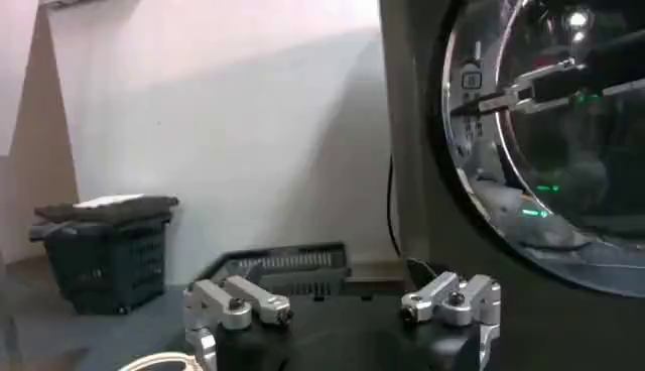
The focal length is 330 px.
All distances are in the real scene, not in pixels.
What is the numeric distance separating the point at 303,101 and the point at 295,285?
77.0cm

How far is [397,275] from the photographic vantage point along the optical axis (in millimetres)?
1297

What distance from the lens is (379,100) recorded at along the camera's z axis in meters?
1.262

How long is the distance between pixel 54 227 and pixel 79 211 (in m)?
0.100

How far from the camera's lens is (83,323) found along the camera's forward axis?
1294mm

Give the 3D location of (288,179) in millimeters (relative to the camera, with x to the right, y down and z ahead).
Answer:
(-145, -41, 1390)

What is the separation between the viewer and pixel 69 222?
48.06 inches

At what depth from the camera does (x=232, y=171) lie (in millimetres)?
1445

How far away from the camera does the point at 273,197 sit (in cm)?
141.6

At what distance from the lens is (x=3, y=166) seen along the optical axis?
2.472 meters

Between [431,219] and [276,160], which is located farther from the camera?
[276,160]

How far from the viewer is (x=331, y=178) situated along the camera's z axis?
134.8cm

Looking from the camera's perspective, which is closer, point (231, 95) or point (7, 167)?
point (231, 95)

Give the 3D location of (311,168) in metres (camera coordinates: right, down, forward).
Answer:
(-0.047, -0.085, 1.361)

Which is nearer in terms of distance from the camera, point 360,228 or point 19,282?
point 360,228

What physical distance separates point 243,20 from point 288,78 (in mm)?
304

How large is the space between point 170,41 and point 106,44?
1.115 feet

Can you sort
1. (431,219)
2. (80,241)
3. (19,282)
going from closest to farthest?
(431,219)
(80,241)
(19,282)

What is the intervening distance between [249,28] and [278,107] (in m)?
0.339

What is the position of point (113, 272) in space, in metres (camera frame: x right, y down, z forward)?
(-0.802, 0.317, 1.261)

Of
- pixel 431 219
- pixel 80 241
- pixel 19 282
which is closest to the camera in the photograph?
pixel 431 219

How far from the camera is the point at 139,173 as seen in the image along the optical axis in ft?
5.111

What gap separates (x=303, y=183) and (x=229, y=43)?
65.7 cm
